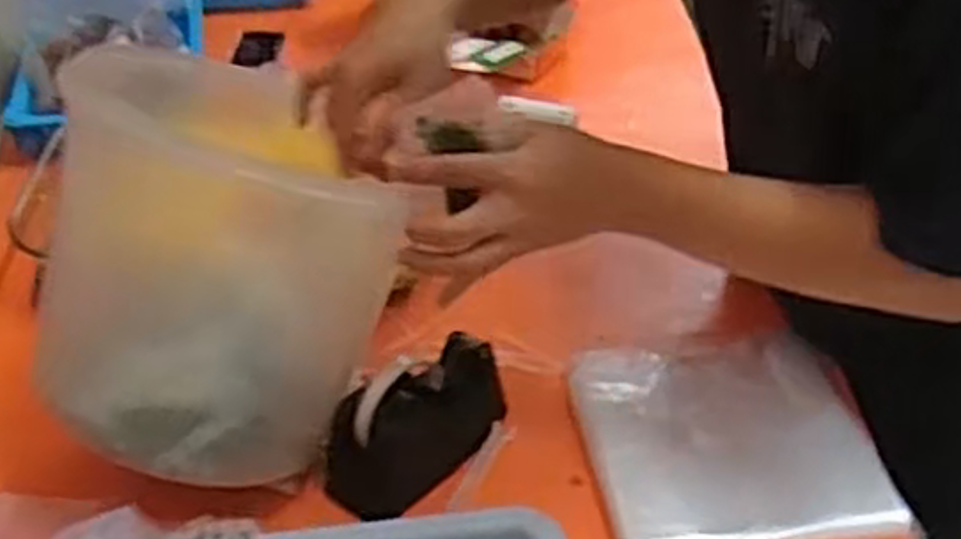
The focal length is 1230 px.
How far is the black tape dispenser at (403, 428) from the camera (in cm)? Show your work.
Opposite edges: (325, 495), (495, 358)
Actual size ≈ 16.7 cm
Apparent size = √((495 - 325)² + (495 - 358)²) = 218 px
Depth = focal length × actual size / apparent size = 1230 × 16.7 / 218 = 94.2 cm
